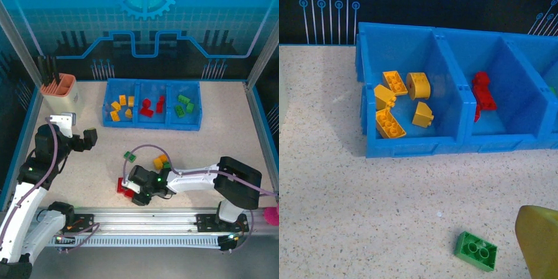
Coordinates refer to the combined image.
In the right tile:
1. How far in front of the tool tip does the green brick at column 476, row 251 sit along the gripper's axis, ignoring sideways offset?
Approximately 147 millimetres.
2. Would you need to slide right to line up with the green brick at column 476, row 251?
Yes.
